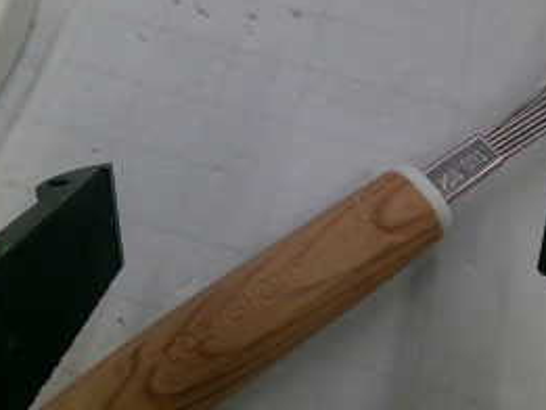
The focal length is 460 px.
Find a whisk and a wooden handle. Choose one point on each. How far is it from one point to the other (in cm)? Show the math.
Whisk: pixel (252, 316), depth ≈ 9.8 cm
Wooden handle: pixel (187, 362), depth ≈ 9.5 cm
Gap across the image ≈ 1.6 cm
Depth gap = 9.8 - 9.5 = 0.3 cm
Straight-line distance = sqrt(gap across the image^2 + depth gap^2) = sqrt(1.6^2 + 0.3^2) = 1.6 cm
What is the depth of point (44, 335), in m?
0.069
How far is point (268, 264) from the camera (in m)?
0.103
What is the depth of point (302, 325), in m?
0.100
